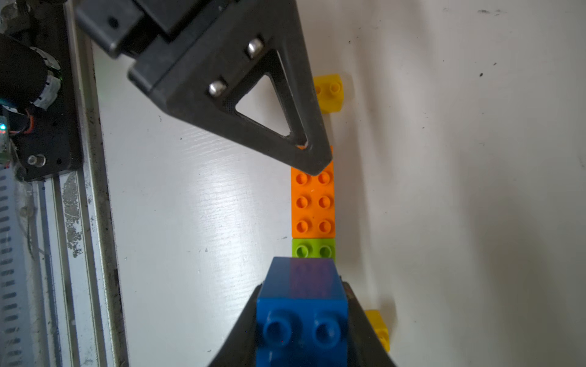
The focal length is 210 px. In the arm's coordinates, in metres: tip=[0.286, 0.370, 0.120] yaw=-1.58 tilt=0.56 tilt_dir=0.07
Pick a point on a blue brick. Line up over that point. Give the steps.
Blue brick: pixel (302, 302)
Where the gripper would land: (295, 298)
Gap right in the image ≈ 0.004 m
Gap up in the image ≈ 0.009 m
Image right, in the arm's axes = (cos(yaw), sin(yaw)) = (cos(-1.58), sin(-1.58)) = (-0.009, -1.000)
Image up, in the arm's axes = (-sin(yaw), cos(yaw)) = (1.000, -0.009)
Move = gap right × image right + gap up × image up = 0.004 × (-0.009, -1.000) + 0.009 × (1.000, -0.009) = (0.009, -0.004) m
New position = tip + move = (0.286, 0.370) + (0.009, -0.004) = (0.295, 0.366) m
Distance to move = √(0.009² + (-0.004)²) = 0.010 m
Lined up before the move (within 0.02 m)? 0.010 < 0.02, so yes
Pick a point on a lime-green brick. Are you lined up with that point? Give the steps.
Lime-green brick: pixel (308, 247)
Where the gripper would land: (295, 298)
Gap right in the image ≈ 0.006 m
Gap up in the image ≈ 0.012 m
Image right, in the arm's axes = (cos(yaw), sin(yaw)) = (cos(-1.58), sin(-1.58)) = (-0.009, -1.000)
Image up, in the arm's axes = (-sin(yaw), cos(yaw)) = (1.000, -0.009)
Move = gap right × image right + gap up × image up = 0.006 × (-0.009, -1.000) + 0.012 × (1.000, -0.009) = (0.012, -0.006) m
New position = tip + move = (0.286, 0.370) + (0.012, -0.006) = (0.298, 0.364) m
Distance to move = √(0.012² + (-0.006)²) = 0.013 m
Lined up (within 0.02 m)? 0.013 < 0.02, so yes
